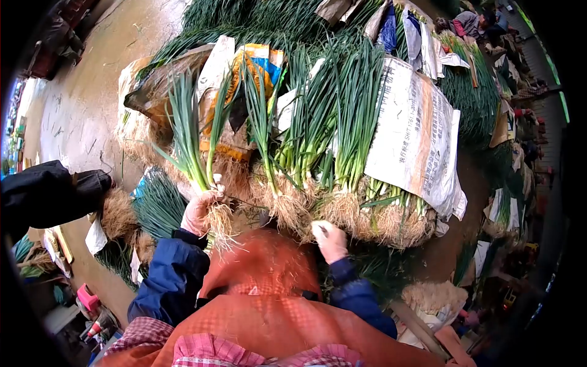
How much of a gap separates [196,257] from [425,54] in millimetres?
1715

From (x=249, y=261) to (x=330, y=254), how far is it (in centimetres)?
22.1

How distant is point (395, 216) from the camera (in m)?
0.465

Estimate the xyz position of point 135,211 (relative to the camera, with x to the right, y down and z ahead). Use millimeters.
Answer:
(-1082, 272, 974)

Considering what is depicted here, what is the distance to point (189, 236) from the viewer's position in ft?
1.012

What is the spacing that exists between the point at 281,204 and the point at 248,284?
0.839ft

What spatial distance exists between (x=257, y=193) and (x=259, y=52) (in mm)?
570

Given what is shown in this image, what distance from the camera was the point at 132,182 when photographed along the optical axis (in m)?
1.068

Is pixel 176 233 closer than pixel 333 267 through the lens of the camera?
Yes

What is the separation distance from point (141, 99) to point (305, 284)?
0.855m

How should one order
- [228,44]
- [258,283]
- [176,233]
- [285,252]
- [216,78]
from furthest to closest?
[228,44] → [216,78] → [285,252] → [258,283] → [176,233]

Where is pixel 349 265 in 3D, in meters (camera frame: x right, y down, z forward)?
(0.135, 0.207, 0.368)

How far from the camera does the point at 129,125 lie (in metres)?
0.636

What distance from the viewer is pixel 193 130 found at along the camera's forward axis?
40.1 centimetres

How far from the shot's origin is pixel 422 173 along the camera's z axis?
0.480 meters

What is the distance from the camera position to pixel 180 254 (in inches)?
10.56

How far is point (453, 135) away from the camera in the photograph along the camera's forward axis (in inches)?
21.67

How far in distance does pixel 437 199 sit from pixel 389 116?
332 mm

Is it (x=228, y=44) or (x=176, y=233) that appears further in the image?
(x=228, y=44)

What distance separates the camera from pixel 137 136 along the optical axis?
632 mm

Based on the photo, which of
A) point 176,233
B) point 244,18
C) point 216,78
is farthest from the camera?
point 244,18

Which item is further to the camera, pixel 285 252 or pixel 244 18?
pixel 244 18

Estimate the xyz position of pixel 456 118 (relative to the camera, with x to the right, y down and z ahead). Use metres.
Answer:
(0.766, -0.250, 0.573)
